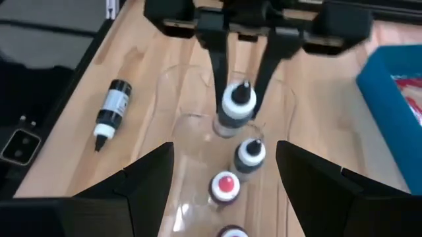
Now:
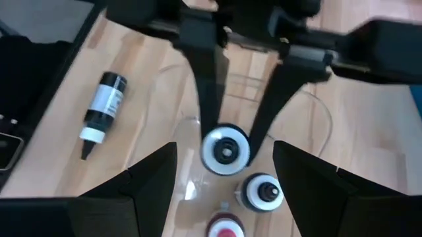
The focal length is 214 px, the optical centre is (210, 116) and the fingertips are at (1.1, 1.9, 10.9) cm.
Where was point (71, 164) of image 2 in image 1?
[85, 158]
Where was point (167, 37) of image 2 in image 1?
[182, 35]
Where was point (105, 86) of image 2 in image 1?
[115, 90]
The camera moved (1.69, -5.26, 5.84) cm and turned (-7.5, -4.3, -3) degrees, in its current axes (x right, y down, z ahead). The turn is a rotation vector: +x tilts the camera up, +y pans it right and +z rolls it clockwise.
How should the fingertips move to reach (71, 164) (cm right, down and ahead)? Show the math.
Match in image 1: (85, 158)
Lens distortion: small
Without the rotation = (85, 158) rotated by (7.5, 4.3, 3) degrees = (106, 123)
Shift in y = 123 - 164 = -41 px
Pixels from centre = 123 - 116 = 7 px
Depth = (focal length · move down - pixels from centre · move ahead) / shift = (214 · (-5.26) - 7 · 5.84) / (-41) = (-1125.64 - 40.88) / (-41) = -1166.52 / (-41) = 28.5 cm
Right of the camera ≈ -18.7 cm
Down from the camera ≈ 6.5 cm
From the fingertips = (right, down, depth) - fingertips = (-18.7, 6.5, 28.5) - (1.1, 1.9, 10.9) = (-19.8, 4.6, 17.6) cm
Would closing now pinch that exact spot? no
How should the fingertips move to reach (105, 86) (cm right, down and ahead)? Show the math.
Match in image 1: (115, 90)
Lens distortion: small
Without the rotation = (115, 90) rotated by (7.5, 4.3, 3) degrees = (134, 58)
Shift in x = 134 - 105 = 29 px
Pixels from centre = 134 - 210 = -76 px
Depth = (focal length · move right - pixels from centre · move ahead) / shift = (214 · 1.69 - (-76) · 5.84) / 29 = (361.66 - (-443.84)) / 29 = 805.5 / 29 = 27.8 cm
Right of the camera = (x - centre x) · depth / focal length = (105 - 210) · 27.8 / 214 = -13.6 cm
Down from the camera = (y - centre y) · depth / focal length = (86 - 116) · 27.8 / 214 = -3.9 cm
From the fingertips = (right, down, depth) - fingertips = (-13.6, -3.9, 27.8) - (1.1, 1.9, 10.9) = (-14.7, -5.8, 16.9) cm
Would closing now pinch that exact spot? no
